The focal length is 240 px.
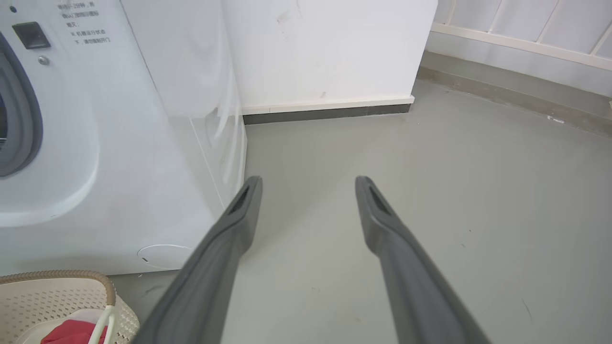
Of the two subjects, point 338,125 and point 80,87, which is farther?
point 338,125

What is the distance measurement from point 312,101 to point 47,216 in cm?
78.1

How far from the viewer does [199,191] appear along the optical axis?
339 millimetres

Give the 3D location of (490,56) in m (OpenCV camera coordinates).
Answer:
(0.978, -0.594, 1.199)

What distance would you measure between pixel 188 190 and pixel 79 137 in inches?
5.50

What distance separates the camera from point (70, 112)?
0.252 m

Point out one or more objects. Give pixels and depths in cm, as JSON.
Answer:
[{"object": "basket", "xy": [72, 292], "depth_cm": 38.8}, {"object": "dark skirting", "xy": [330, 112], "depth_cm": 94.2}]

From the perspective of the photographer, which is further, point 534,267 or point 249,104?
point 249,104

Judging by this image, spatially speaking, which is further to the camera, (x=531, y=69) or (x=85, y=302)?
(x=531, y=69)

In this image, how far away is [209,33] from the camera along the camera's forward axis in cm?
46.9

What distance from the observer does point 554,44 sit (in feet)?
3.412

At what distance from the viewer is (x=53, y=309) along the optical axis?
0.411 m

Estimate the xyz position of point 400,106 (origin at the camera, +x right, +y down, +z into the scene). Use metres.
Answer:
(0.390, -0.256, 0.955)

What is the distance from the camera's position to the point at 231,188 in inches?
21.27

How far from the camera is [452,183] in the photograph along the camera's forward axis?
697 mm

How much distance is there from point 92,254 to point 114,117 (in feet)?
1.076

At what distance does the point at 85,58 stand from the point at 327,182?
0.594 metres

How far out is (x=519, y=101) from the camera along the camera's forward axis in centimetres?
100.1
